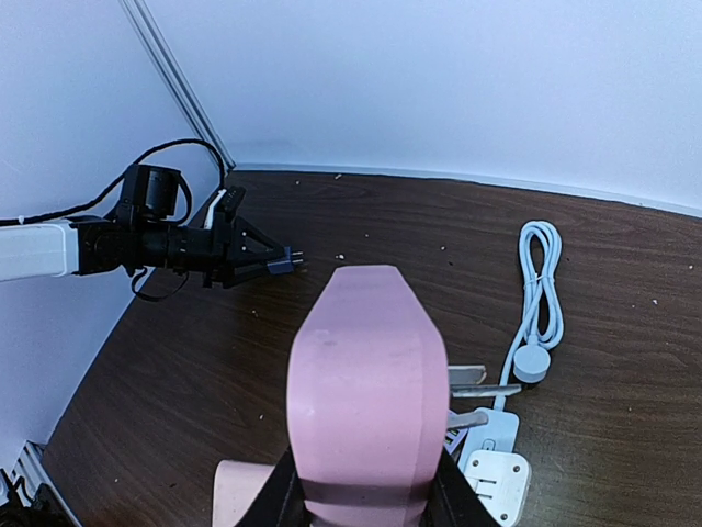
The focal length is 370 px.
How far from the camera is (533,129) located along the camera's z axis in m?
0.449

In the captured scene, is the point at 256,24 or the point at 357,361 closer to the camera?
the point at 357,361

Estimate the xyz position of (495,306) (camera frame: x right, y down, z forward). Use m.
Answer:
(0.157, 0.052, 0.401)

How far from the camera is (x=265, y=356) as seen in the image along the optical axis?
44.4 centimetres

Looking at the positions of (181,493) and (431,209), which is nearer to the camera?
(181,493)

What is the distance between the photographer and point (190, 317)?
1.715 feet

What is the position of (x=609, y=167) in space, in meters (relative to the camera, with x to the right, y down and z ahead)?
(0.358, -0.132, 0.432)

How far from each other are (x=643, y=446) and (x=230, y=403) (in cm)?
45.7

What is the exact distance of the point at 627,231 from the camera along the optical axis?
404mm

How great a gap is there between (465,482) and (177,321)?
0.547 metres

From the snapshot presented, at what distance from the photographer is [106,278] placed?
1.849 ft

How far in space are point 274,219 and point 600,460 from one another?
1.857 ft

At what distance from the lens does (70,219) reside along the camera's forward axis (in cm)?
33.1

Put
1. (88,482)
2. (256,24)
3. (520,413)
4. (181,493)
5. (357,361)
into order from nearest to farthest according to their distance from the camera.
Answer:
(357,361) → (520,413) → (181,493) → (88,482) → (256,24)

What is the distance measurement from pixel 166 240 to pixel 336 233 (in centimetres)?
24.3

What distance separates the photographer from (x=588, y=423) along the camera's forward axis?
289 mm

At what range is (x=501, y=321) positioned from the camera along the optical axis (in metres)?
0.387
